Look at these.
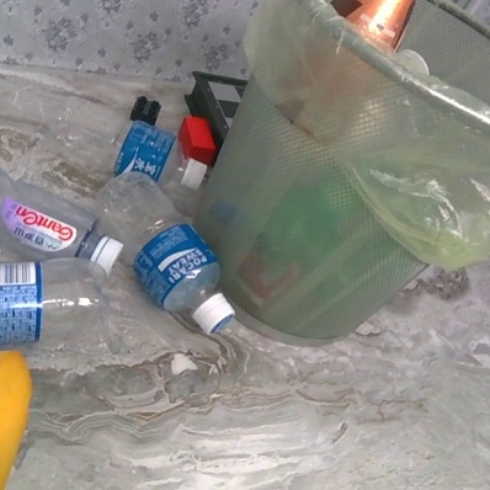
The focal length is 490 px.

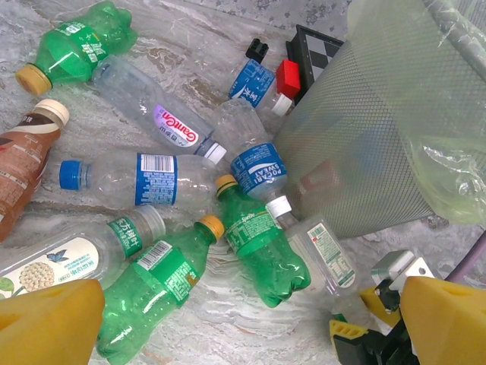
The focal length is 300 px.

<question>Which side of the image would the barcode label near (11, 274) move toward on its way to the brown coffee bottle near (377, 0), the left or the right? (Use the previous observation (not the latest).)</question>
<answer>right</answer>
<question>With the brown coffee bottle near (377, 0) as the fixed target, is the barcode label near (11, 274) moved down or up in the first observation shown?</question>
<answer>up</answer>
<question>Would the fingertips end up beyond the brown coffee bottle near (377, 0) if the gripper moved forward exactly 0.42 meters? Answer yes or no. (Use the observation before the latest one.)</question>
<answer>yes</answer>
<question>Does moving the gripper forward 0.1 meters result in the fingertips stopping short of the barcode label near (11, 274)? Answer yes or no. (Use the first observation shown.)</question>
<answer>yes</answer>
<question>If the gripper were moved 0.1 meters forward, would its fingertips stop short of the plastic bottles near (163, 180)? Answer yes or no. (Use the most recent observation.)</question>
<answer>yes</answer>
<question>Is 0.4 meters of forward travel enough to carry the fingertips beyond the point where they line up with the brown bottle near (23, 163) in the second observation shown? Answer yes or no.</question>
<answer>yes</answer>
